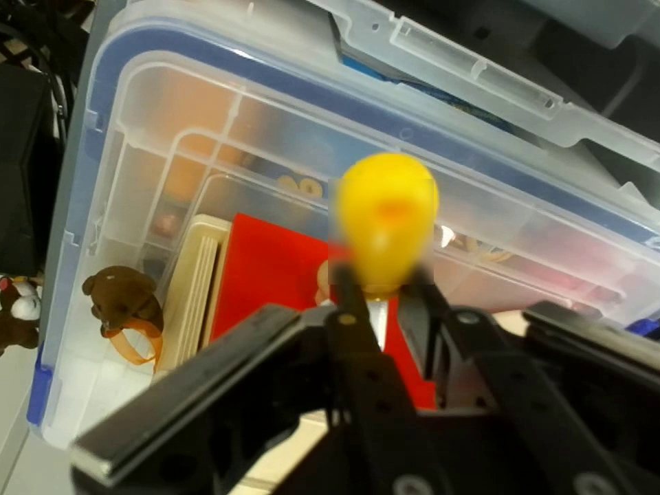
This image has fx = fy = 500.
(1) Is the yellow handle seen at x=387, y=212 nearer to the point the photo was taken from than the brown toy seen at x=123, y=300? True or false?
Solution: true
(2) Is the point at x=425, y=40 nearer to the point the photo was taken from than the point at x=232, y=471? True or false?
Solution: false
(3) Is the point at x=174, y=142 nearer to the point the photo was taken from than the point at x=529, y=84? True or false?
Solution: true
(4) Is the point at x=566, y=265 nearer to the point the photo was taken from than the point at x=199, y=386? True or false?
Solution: false
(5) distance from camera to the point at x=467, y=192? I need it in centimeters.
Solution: approximately 27.6 cm
